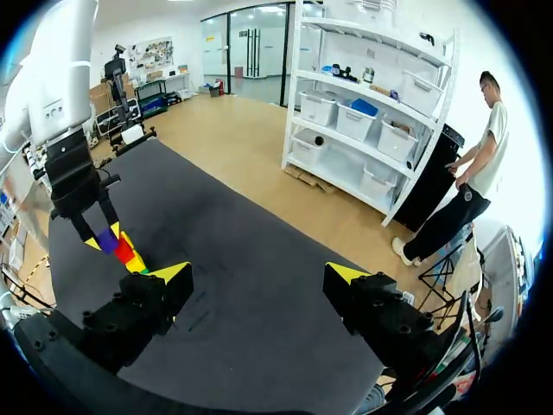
distance from camera to the point at 393,109?
Options: 0.52m | 1.11m
1.11m
I wonder if the point at 137,106 is further away from the camera than the point at 302,169.
Options: Yes | No
Yes
How far away from the viewer does the point at 178,217 sit?
Options: 0.20m | 0.44m
0.44m
Let me know the depth of the point at 319,191.
Options: 2.56m | 1.57m | 0.97m
1.57m
Give the depth of the point at 136,89 relative to the camera.
Options: 2.23m | 1.14m | 4.35m
2.23m
